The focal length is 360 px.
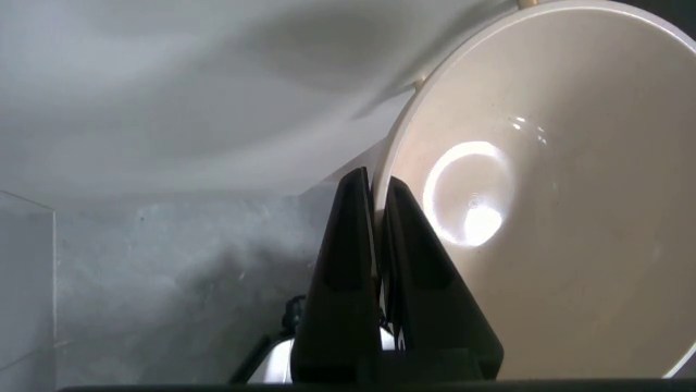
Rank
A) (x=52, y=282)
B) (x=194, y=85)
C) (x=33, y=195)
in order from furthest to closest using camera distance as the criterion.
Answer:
(x=52, y=282) → (x=33, y=195) → (x=194, y=85)

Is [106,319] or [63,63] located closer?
[63,63]

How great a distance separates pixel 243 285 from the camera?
75.2 centimetres

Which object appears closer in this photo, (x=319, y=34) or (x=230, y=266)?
(x=319, y=34)

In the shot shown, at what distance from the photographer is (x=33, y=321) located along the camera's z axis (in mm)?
543

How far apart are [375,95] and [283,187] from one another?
1.249ft

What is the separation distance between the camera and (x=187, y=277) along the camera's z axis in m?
0.710

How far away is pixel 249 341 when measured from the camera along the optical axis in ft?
2.441

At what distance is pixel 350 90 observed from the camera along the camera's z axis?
262mm

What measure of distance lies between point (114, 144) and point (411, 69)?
0.259m

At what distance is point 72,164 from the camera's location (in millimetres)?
342

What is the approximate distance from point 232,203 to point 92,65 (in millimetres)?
599

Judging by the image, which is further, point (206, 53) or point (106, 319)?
point (106, 319)

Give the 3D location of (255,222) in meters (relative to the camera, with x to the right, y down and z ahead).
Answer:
(-0.207, 0.049, 0.780)

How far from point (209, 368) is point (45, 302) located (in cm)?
31.1

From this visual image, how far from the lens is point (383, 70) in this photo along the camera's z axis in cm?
23.6

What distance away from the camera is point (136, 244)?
0.679m

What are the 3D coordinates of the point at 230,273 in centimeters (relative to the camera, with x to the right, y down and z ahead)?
(-25.1, 15.5, 74.4)

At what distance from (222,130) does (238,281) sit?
20.33 inches

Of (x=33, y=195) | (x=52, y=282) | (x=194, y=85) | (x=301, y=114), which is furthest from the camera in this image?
(x=52, y=282)

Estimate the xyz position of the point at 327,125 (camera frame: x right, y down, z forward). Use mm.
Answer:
(-20, -71, 333)

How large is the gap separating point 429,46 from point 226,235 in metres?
0.643

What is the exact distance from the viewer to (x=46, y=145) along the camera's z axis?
285 millimetres
